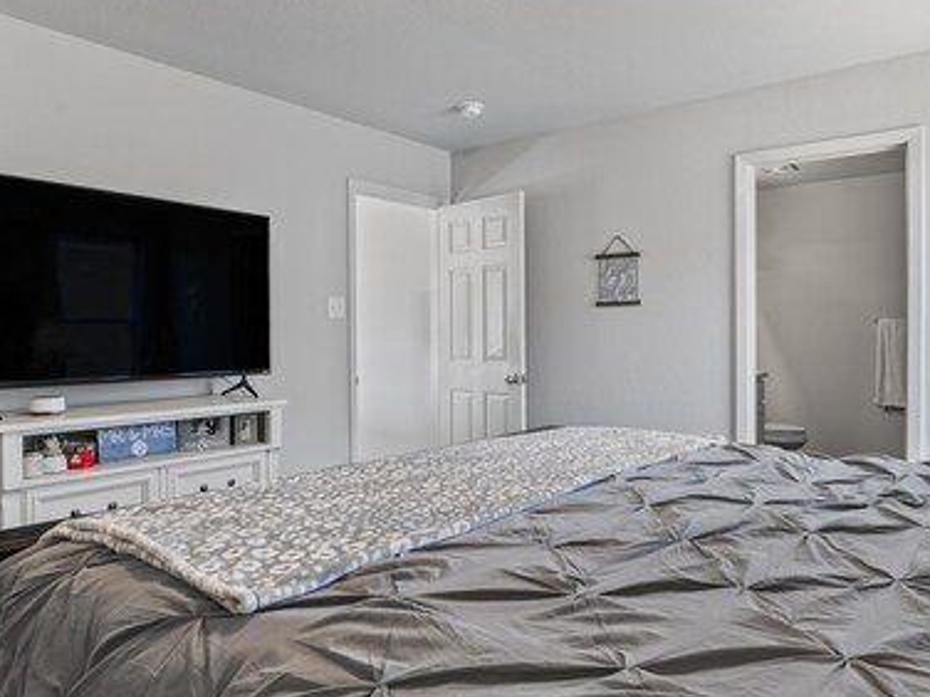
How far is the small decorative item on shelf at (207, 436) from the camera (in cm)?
321.1
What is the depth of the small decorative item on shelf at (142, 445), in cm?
288.9
